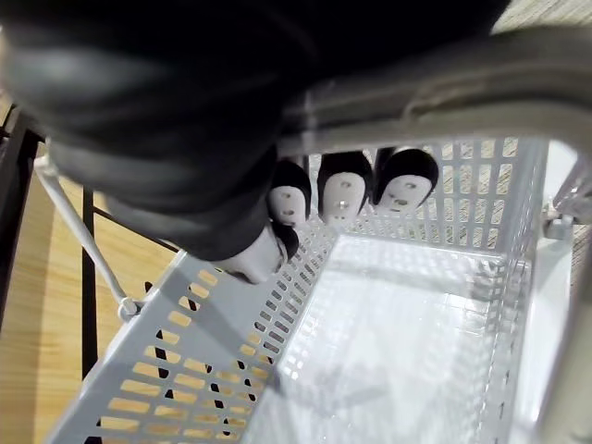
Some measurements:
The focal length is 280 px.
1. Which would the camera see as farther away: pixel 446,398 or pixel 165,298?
Given pixel 446,398 and pixel 165,298, the farther one from the lens is pixel 446,398.
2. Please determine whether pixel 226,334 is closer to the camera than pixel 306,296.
yes
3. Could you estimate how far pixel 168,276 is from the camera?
Seen from the camera, pixel 168,276 lies at a depth of 8.2 inches.
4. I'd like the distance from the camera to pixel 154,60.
Pixel 154,60 has a depth from the camera of 1.7 inches.
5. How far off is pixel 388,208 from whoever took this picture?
The z-distance from the camera to pixel 388,208 is 4.1 inches.
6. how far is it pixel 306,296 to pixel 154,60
As the crow flies, pixel 306,296 to pixel 154,60 is 13.4 inches.
